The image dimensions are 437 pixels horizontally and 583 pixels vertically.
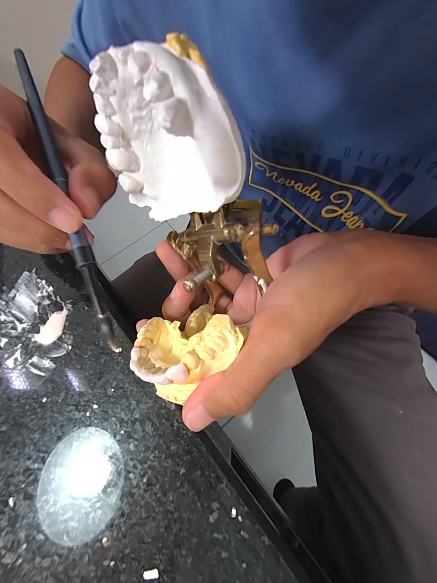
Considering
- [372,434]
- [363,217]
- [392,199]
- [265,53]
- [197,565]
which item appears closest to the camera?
[197,565]

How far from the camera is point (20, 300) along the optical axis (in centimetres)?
16.3

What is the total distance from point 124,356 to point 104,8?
307 mm

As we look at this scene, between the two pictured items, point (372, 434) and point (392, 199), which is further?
point (372, 434)

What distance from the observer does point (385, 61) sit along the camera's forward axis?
0.449 ft

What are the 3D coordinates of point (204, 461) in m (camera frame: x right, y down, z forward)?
(-0.007, 0.084, 0.123)

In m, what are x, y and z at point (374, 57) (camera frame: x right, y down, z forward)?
(0.086, -0.130, 0.137)

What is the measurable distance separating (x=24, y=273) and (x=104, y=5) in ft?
0.83

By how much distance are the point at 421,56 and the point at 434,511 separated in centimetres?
31.6

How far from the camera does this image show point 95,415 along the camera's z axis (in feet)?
0.44

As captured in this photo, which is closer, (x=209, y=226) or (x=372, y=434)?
(x=209, y=226)

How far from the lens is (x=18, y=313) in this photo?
159mm

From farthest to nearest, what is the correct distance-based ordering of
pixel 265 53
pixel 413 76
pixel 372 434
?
pixel 372 434
pixel 265 53
pixel 413 76

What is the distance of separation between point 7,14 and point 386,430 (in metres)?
1.23

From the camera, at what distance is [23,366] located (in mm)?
145

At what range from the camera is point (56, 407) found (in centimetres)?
13.6

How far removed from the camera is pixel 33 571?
109 mm

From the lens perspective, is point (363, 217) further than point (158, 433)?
Yes

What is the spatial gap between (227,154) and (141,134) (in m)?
0.05

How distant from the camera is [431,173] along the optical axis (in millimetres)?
169

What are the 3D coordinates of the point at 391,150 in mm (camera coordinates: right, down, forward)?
(120, -98, 172)

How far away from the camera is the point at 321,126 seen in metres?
0.18

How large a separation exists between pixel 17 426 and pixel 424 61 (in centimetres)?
29.0
